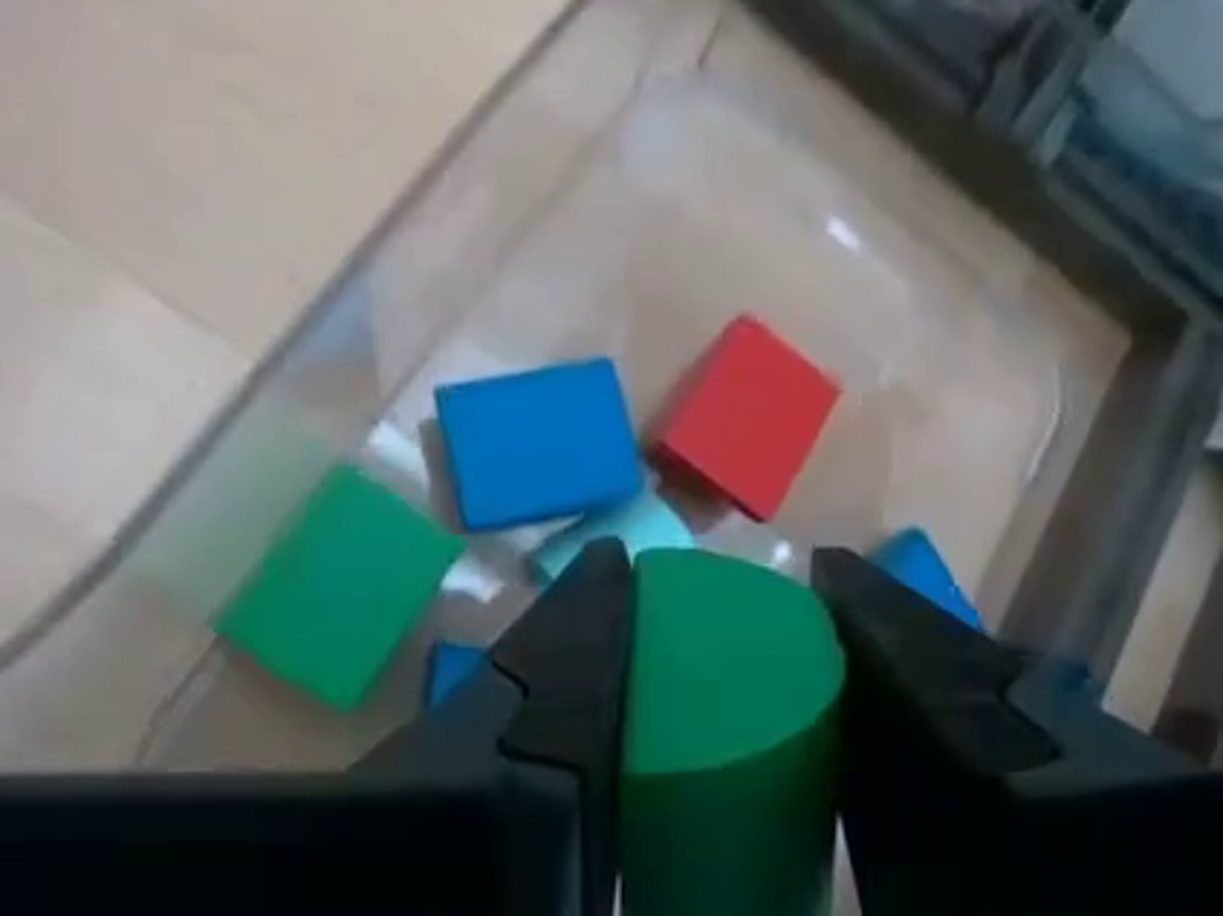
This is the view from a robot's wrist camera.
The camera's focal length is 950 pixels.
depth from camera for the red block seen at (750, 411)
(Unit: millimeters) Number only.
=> 210
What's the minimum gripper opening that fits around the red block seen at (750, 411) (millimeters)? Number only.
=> 30
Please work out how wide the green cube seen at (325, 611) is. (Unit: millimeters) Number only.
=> 29
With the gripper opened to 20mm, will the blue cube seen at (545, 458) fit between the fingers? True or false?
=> false
